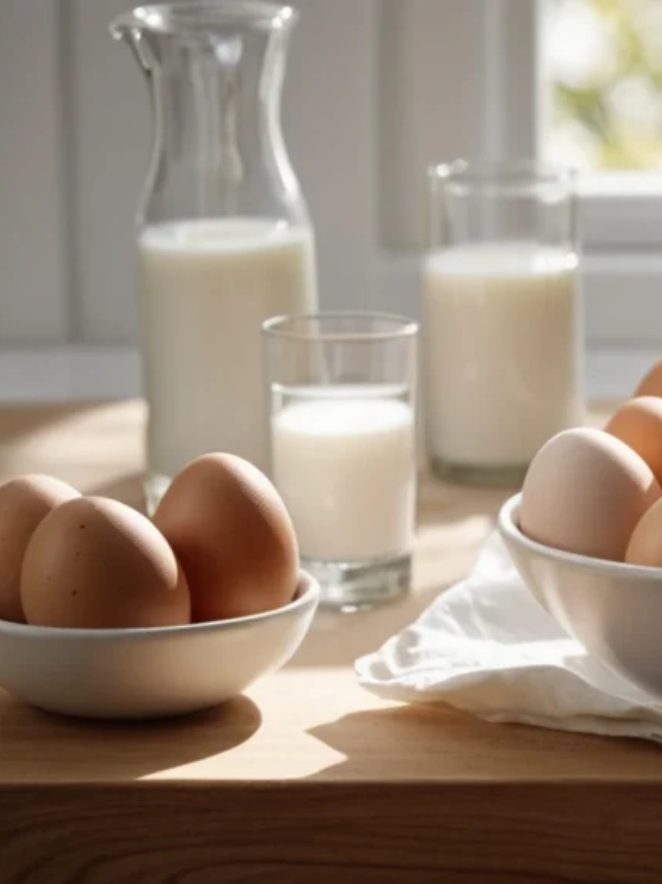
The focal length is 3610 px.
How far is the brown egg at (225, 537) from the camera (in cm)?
102.6
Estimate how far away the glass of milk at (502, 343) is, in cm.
136.6
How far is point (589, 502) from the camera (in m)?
1.01
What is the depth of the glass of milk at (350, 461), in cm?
117.5
